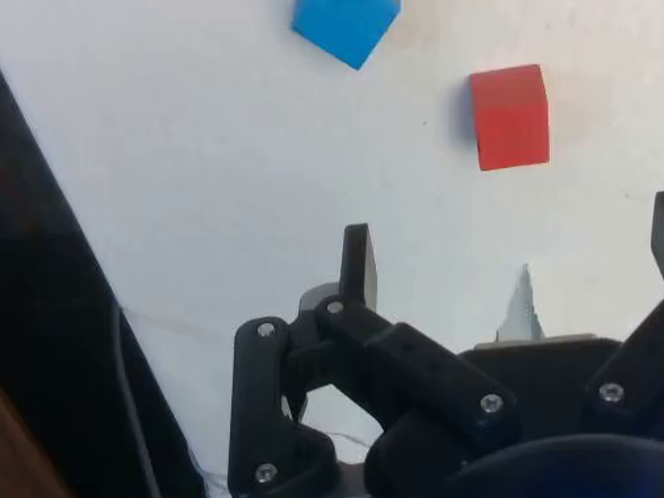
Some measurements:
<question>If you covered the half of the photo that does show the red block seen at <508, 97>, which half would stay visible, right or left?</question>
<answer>Left.</answer>
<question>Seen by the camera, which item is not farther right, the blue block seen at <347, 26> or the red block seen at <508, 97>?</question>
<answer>The blue block.</answer>
